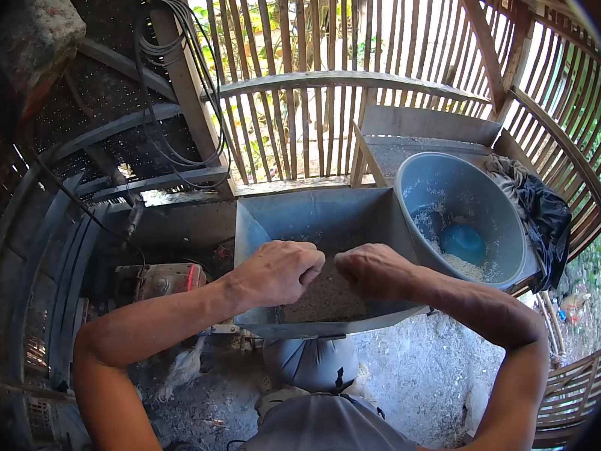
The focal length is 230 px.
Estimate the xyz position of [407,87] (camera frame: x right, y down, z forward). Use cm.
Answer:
(45.8, -57.7, 76.7)

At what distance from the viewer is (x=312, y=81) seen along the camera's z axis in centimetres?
72.6

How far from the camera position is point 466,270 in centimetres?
50.9

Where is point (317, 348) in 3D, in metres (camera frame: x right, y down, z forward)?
(0.067, 0.439, 0.742)

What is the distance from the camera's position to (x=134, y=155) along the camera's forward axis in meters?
0.919

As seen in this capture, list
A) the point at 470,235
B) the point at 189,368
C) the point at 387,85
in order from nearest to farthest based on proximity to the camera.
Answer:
the point at 470,235
the point at 387,85
the point at 189,368

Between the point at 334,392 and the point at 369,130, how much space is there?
993 millimetres

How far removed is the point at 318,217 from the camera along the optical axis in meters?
0.442

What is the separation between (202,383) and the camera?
102.6 centimetres

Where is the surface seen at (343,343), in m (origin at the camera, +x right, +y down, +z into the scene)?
(0.156, 0.413, 0.725)

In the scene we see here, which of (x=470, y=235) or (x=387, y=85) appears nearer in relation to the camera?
(x=470, y=235)

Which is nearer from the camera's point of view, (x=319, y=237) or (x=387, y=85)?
(x=319, y=237)

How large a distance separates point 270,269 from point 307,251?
1.99 inches

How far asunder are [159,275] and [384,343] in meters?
1.226

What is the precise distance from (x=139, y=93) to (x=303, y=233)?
0.897 meters

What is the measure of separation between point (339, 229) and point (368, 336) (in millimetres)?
958

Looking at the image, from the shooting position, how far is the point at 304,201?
1.362 ft

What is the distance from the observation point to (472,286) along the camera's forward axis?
0.229 meters

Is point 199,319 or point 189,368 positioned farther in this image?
point 189,368

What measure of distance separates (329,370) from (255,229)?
577 mm

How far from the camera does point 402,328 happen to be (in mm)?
1201

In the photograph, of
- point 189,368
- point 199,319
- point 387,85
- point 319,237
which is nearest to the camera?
point 199,319

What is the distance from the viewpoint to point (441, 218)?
673 millimetres
